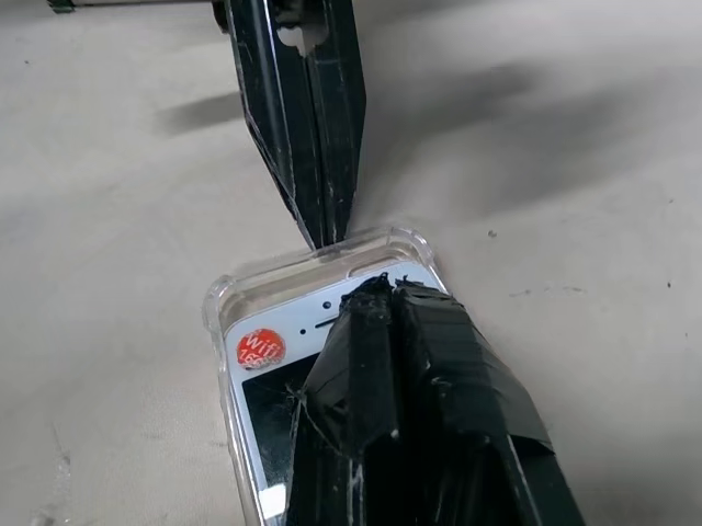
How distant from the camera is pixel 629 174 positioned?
129mm

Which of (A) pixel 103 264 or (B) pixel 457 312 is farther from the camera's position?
(A) pixel 103 264

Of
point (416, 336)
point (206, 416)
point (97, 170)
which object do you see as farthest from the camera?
point (97, 170)

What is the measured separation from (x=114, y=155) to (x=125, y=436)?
86 mm

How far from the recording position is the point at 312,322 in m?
0.106

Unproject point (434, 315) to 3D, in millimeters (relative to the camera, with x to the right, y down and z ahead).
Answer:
(16, 10, 79)

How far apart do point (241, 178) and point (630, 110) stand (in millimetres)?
126

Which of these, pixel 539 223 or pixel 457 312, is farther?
pixel 539 223

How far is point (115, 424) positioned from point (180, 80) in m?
0.111

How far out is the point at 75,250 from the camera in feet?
0.400

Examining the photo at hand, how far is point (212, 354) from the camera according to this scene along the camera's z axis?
0.111 meters

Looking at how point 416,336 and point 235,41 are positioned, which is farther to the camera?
point 235,41

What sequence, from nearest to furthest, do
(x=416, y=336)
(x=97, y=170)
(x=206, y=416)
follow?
(x=416, y=336) < (x=206, y=416) < (x=97, y=170)

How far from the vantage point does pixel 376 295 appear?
3.59 inches

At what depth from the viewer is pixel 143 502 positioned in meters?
0.096

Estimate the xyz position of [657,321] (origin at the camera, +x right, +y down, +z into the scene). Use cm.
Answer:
(7.9, 1.5, 10.8)

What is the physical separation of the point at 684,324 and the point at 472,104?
0.290 ft

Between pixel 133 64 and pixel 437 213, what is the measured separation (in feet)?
0.392

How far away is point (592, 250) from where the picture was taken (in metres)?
0.118

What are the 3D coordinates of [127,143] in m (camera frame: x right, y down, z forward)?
(-0.070, -0.039, 0.138)

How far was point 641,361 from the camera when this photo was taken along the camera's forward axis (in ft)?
0.341

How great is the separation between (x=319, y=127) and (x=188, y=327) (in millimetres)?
62

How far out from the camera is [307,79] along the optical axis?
10.8cm
